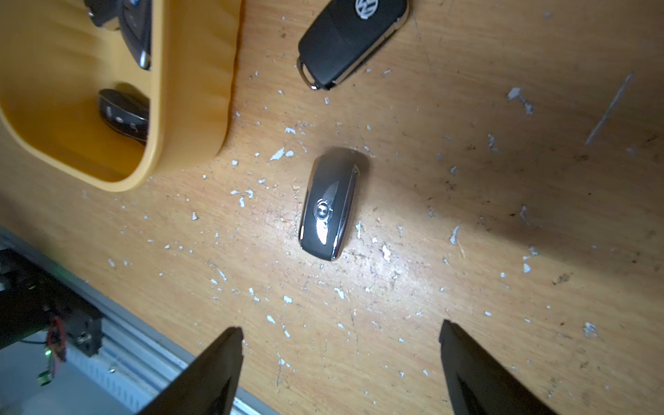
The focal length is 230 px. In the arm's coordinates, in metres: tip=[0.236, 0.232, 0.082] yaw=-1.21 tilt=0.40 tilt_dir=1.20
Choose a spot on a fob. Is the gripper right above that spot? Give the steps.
Fob: pixel (125, 114)
Where the gripper would land: (370, 258)
Error right in the image ~ -0.198 m
Error up in the image ~ 0.097 m
Image right, in the arm's axes = (cos(yaw), sin(yaw)) = (cos(-1.21), sin(-1.21)) = (0.353, -0.936)
Image up, in the arm's axes = (-sin(yaw), cos(yaw)) = (0.936, 0.353)
Move = error right * image right + error up * image up = -0.198 * (0.353, -0.936) + 0.097 * (0.936, 0.353) = (0.021, 0.220) m
New position = tip + move = (0.236, 0.232) + (0.021, 0.220) = (0.257, 0.452) m
Distance to move = sqrt(0.021**2 + 0.220**2) = 0.221 m
Lined up (within 0.02 m)? 0.221 >= 0.02, so no
